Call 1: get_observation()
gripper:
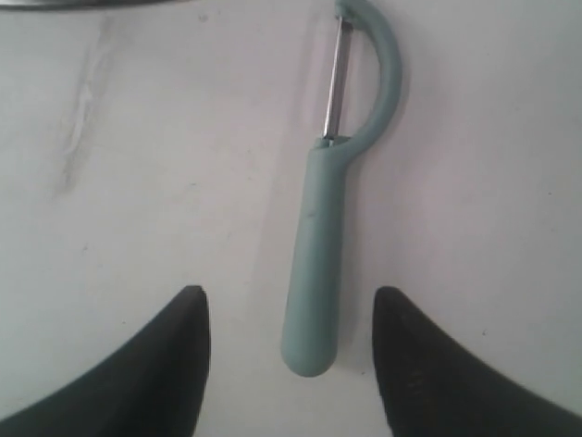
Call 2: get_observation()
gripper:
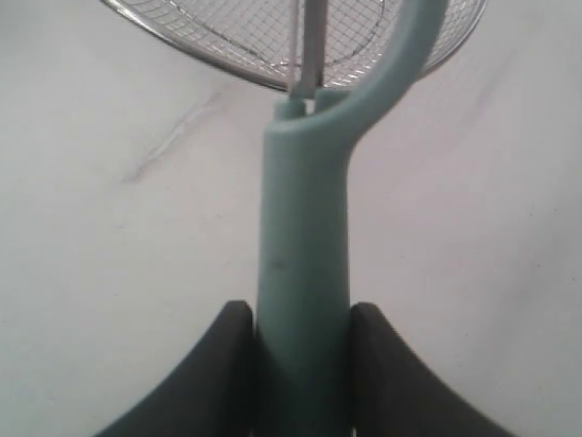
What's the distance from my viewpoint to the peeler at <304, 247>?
Estimated at 105 millimeters.
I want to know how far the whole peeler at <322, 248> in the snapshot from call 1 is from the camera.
It's about 191 millimeters away.
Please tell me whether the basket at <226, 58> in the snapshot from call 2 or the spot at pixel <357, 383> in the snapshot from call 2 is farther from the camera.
The basket at <226, 58> in the snapshot from call 2, by depth.
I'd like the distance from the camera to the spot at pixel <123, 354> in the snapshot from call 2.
Its depth is about 288 millimeters.
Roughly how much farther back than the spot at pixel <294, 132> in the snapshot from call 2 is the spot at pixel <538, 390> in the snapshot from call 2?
It's 204 millimeters farther away.
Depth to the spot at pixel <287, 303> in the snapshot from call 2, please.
Somewhere near 104 millimeters.
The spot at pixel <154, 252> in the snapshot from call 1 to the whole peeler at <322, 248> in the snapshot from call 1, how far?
About 76 millimeters apart.
